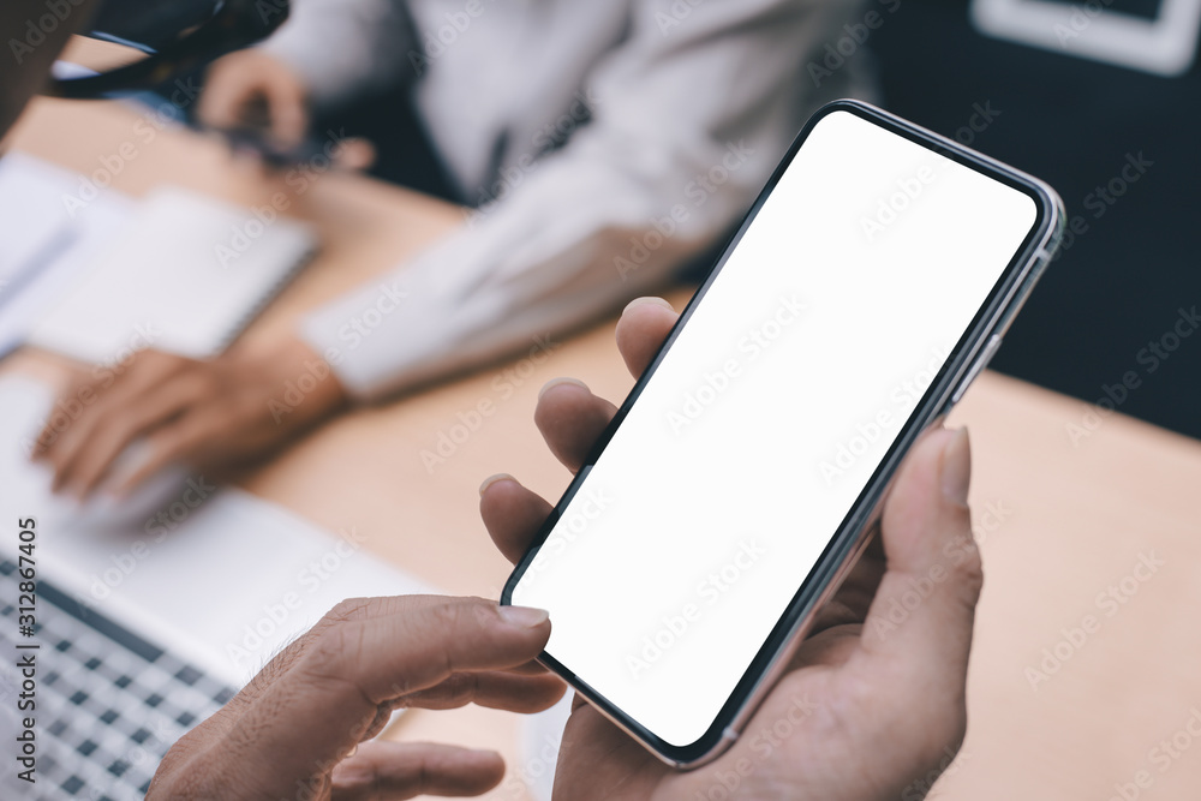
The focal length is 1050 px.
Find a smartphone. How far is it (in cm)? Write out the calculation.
Position in the image: (780, 423)
Endpoints: (597, 706), (957, 144)
Apparent size = √((957 - 597)² + (706 - 144)²) = 667 px
Real size ≈ 13.8 cm
Distance from the camera = focal length × real size / apparent size = 1050 × 13.8 / 667 = 21.7 cm
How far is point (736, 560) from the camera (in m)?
0.214
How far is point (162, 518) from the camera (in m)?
0.297
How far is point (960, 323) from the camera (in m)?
0.208
